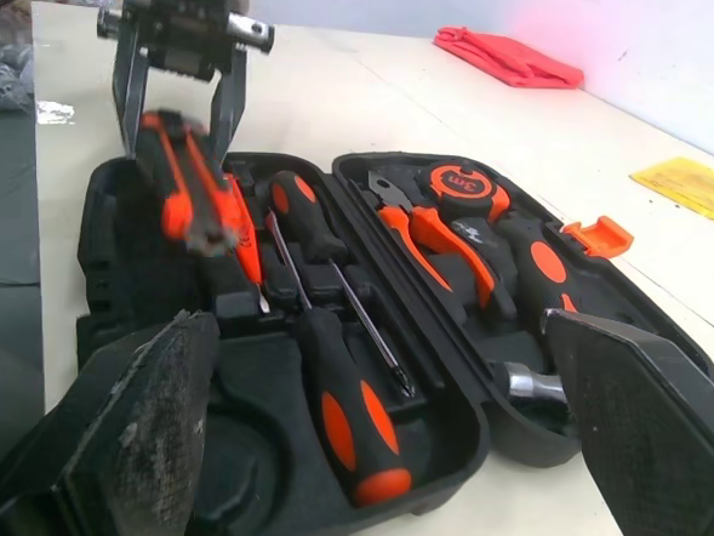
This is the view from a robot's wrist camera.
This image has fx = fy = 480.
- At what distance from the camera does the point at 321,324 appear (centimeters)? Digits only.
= 21.4
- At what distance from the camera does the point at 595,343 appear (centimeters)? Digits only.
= 8.1
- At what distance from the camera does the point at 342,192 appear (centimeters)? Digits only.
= 31.7
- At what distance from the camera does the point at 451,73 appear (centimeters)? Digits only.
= 73.2
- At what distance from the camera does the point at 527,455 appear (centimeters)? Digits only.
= 19.9
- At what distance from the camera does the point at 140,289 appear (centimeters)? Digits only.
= 23.1
